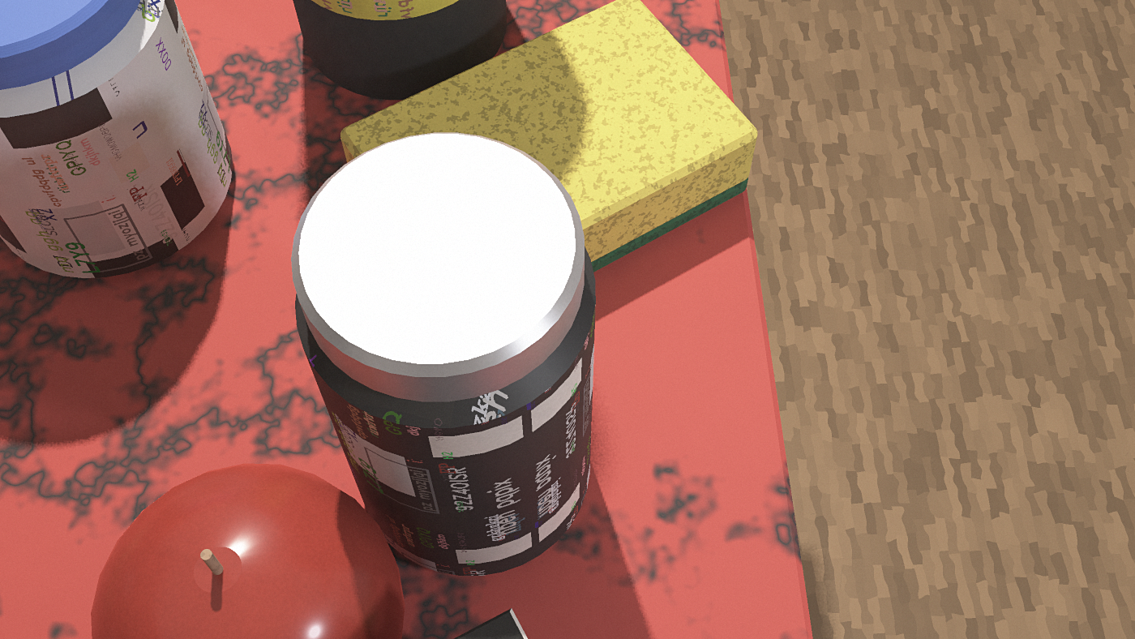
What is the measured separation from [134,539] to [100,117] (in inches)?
4.75

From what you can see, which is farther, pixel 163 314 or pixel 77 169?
pixel 163 314

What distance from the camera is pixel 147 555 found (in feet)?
0.92

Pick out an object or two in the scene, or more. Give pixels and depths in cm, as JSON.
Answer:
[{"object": "jar", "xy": [453, 345], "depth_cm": 24.4}]

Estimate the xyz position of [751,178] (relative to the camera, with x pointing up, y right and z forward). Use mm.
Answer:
(166, 217, 1433)

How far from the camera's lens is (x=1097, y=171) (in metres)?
1.44

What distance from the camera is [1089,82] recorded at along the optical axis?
1506mm

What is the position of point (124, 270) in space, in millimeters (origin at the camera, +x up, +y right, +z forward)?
(16, -142, 389)

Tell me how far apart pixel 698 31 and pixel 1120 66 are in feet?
4.15

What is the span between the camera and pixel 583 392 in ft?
0.94

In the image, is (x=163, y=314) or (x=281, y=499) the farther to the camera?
(x=163, y=314)

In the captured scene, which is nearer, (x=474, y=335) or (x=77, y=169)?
(x=474, y=335)

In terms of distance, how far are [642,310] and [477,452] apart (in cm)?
13.3

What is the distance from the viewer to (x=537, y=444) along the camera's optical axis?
0.28 meters

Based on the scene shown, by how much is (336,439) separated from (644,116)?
0.14 meters

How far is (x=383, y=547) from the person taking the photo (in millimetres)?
302

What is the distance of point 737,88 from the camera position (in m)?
1.50

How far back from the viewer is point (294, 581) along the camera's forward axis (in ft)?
0.91
